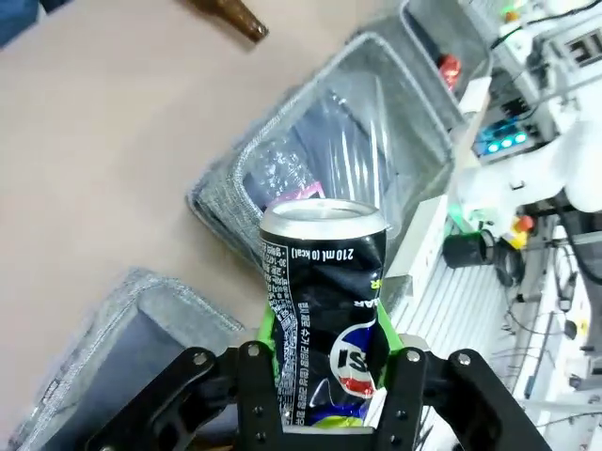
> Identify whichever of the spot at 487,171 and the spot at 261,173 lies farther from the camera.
The spot at 487,171
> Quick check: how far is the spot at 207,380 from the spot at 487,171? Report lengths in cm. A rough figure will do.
81 centimeters
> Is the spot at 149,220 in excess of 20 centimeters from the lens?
Yes
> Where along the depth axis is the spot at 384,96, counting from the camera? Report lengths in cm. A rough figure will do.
44 centimeters
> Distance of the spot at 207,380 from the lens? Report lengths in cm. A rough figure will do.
10 centimeters
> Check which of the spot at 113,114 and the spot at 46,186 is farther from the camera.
The spot at 113,114
